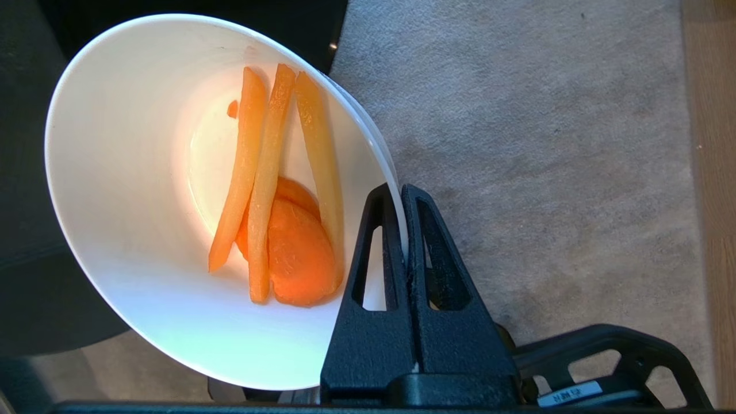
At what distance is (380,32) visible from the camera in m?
0.674

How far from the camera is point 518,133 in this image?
69.7 centimetres

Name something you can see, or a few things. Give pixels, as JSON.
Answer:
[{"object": "scraps", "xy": [276, 230]}]

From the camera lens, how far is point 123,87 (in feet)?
0.409

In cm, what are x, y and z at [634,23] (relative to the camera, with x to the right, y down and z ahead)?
(44.4, -31.3, 62.0)

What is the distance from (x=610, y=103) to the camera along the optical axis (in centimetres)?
66.2

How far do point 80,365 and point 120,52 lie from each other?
4.120ft

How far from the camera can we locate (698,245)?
2.353 ft

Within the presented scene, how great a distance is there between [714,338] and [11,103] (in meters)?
1.184

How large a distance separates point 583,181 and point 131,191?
2.480 feet

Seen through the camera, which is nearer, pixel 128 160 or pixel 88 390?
pixel 128 160

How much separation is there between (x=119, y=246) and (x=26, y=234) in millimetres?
334

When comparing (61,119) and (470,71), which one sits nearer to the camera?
(61,119)

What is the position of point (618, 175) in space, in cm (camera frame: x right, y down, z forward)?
(46.7, -6.3, 69.7)

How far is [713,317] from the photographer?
2.483 ft

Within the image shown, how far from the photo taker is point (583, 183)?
70.9cm

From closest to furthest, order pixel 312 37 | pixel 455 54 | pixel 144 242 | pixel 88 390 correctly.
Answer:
pixel 144 242 < pixel 312 37 < pixel 455 54 < pixel 88 390

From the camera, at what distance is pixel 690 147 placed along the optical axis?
0.666 meters
